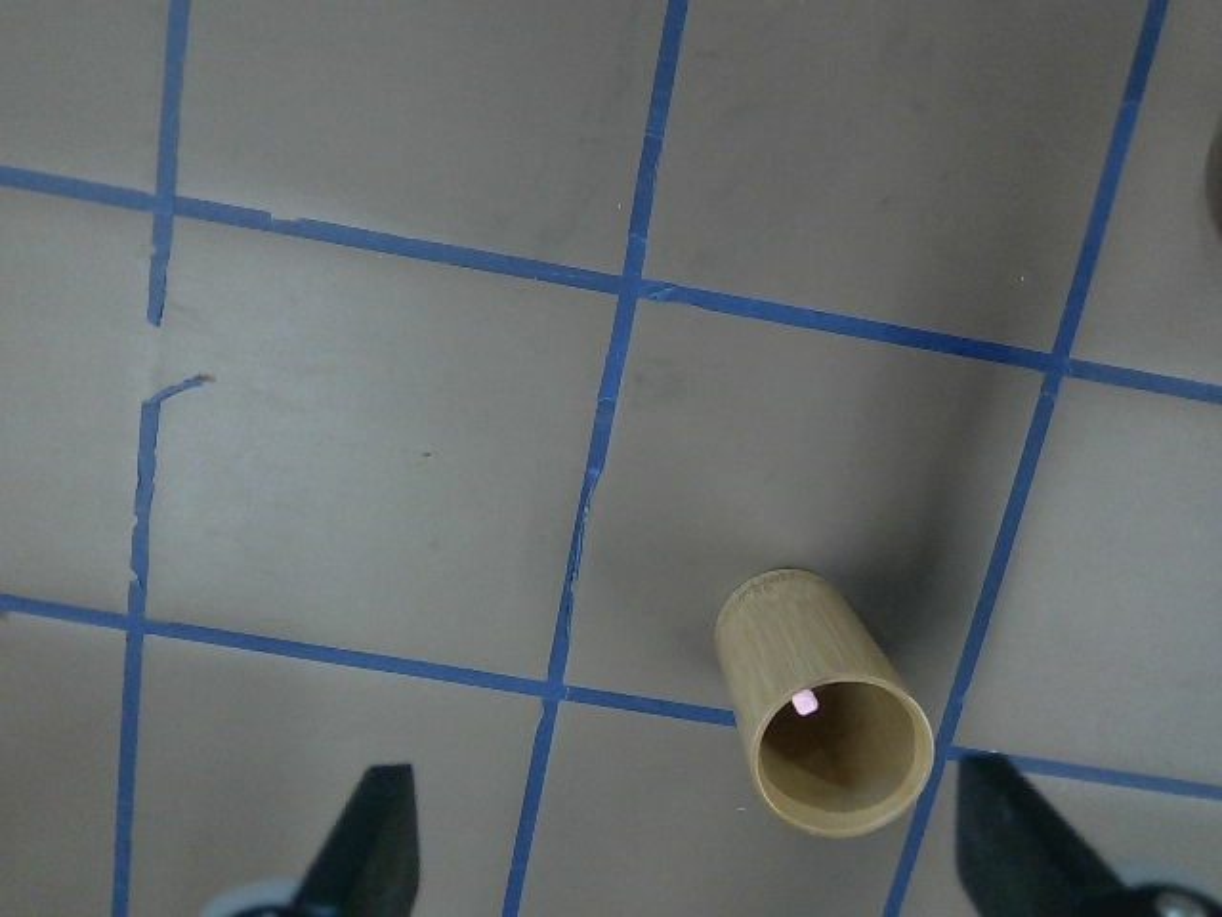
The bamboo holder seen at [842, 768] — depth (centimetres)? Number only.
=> 44.2
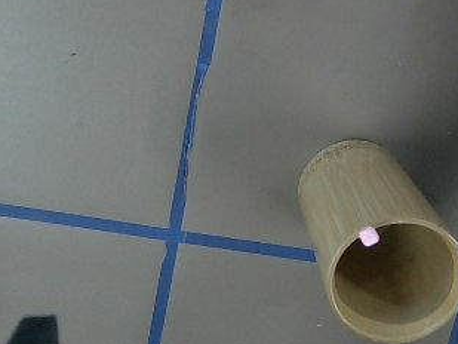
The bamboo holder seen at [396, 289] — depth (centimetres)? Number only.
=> 44.6
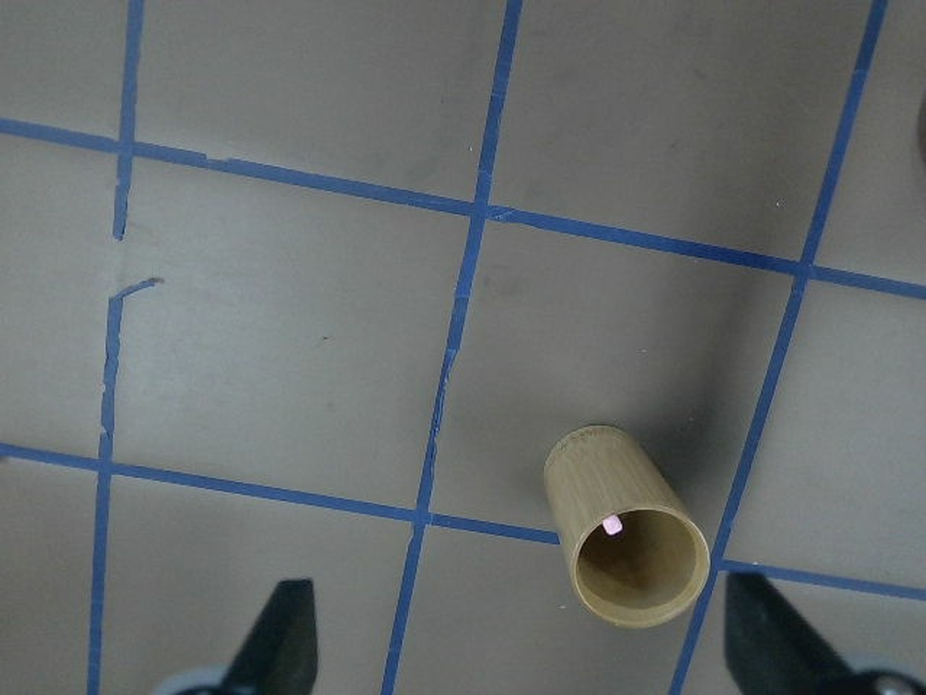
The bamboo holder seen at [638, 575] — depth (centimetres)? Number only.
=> 44.2
